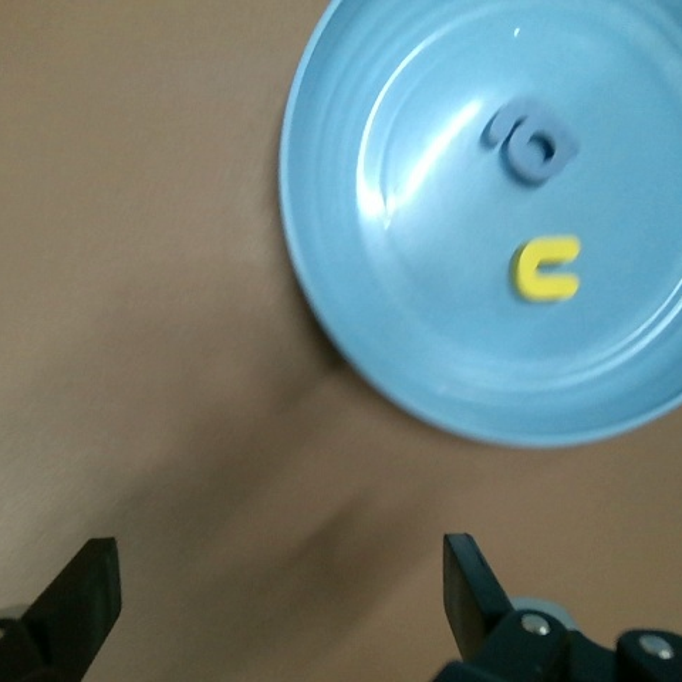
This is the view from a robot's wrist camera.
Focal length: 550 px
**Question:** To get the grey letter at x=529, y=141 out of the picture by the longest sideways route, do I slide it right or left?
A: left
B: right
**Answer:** A

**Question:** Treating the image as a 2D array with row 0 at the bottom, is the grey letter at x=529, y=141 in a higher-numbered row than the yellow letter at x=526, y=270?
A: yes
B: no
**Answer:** A

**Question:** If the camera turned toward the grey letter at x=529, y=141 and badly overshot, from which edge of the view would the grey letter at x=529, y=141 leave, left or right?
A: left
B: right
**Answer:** A

